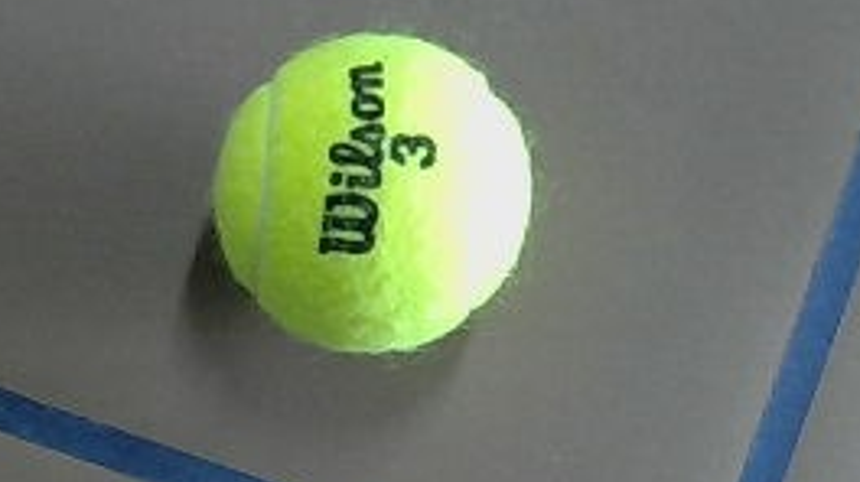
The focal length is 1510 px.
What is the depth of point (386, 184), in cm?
29.9
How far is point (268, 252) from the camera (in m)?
0.309
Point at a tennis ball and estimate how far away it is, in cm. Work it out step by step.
Position in the image: (372, 167)
Edge pixels: (258, 298), (486, 89)
Span in the image = √((486 − 258)² + (298 − 89)²) = 309 px
Real span ≈ 6.3 cm
Depth = focal length × real span ÷ span in the image = 1510 × 6.3 ÷ 309 = 30.8 cm
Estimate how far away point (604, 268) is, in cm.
36.3
